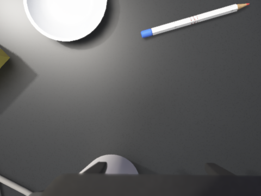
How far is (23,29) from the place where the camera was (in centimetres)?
24.0

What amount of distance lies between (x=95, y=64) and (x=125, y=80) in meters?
0.036

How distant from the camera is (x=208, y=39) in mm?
229

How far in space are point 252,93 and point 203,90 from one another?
0.174ft

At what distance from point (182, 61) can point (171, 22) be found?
0.141 ft

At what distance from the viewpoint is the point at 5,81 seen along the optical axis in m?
0.245

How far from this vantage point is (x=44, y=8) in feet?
0.762

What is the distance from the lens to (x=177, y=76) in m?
0.234

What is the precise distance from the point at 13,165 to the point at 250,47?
0.291m

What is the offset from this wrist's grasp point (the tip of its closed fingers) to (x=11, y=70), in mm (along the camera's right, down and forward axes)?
(-148, -75, 100)

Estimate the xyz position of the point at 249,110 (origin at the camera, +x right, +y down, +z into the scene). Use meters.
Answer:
(0.129, 0.013, 0.232)

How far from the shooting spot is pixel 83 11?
231 mm

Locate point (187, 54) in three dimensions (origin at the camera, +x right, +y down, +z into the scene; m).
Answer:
(0.061, -0.047, 0.232)

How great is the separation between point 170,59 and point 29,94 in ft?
0.526

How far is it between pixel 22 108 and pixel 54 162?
70mm

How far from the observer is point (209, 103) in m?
0.234

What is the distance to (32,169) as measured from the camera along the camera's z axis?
0.251m

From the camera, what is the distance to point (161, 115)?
23.8 cm

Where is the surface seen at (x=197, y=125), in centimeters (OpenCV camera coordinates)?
(7.4, 3.0, 23.7)
